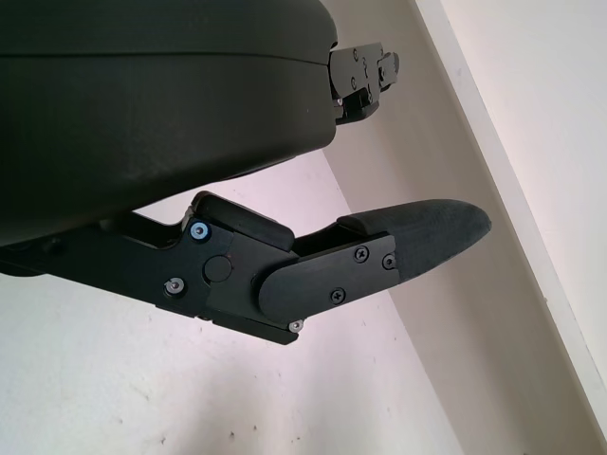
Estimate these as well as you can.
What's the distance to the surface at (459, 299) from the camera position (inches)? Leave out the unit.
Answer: 19.1
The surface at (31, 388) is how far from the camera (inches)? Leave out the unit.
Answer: 5.9
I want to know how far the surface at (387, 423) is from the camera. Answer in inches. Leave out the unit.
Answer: 13.6
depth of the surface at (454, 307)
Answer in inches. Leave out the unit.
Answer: 19.2
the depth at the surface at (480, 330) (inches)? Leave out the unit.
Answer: 19.2
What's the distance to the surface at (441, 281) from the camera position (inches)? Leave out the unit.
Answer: 19.0
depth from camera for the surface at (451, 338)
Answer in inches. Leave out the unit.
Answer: 19.7
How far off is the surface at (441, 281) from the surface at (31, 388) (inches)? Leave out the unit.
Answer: 17.4
